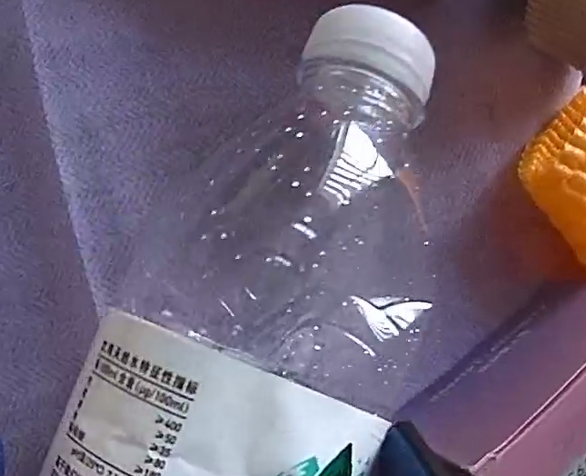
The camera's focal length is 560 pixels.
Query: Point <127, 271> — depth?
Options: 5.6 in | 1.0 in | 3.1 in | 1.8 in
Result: 5.6 in
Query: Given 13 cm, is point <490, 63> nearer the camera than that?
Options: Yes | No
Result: No
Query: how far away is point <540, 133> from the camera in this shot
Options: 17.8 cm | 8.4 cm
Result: 17.8 cm
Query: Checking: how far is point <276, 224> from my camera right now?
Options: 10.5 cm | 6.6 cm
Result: 10.5 cm
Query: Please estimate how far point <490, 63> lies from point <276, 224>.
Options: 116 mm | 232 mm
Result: 116 mm
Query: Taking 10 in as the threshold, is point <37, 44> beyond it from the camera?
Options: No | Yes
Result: No
